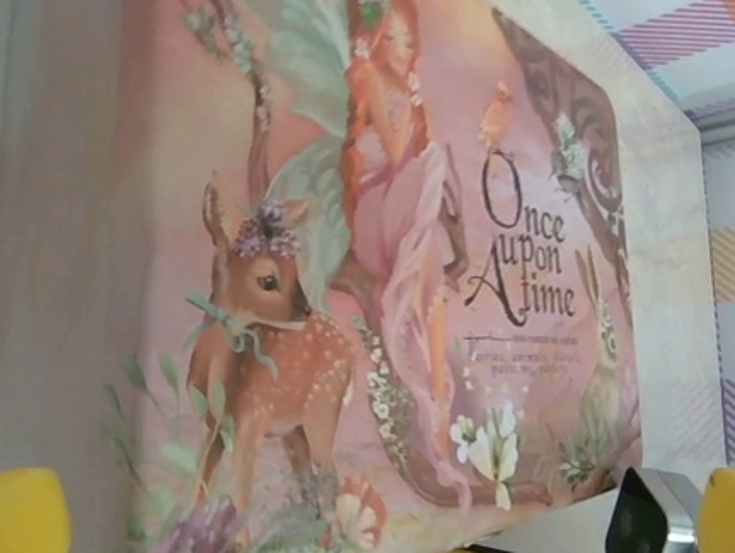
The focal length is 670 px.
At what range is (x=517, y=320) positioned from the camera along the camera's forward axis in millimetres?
225

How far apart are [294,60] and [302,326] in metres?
0.064

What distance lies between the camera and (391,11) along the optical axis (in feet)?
0.628

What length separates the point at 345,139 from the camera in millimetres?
171

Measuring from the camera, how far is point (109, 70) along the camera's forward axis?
14.4 centimetres

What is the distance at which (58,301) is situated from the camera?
150 mm

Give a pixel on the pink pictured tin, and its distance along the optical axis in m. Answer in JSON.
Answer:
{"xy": [353, 180], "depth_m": 0.172}

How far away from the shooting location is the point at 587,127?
0.947ft

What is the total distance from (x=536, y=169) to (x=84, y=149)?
162 mm

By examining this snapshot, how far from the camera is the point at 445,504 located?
0.185 metres

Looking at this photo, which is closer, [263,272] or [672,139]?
[263,272]

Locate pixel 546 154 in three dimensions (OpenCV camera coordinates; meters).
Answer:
(0.069, -0.047, 0.256)

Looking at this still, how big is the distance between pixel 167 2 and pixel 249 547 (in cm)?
11.2

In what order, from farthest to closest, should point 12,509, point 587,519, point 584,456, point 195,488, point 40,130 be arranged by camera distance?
point 587,519, point 584,456, point 40,130, point 195,488, point 12,509

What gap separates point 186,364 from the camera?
0.427 feet

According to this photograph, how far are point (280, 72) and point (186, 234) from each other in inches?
1.90

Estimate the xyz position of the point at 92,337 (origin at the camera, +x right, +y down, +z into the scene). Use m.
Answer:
(-0.056, 0.012, 0.137)

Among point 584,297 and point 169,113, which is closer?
point 169,113
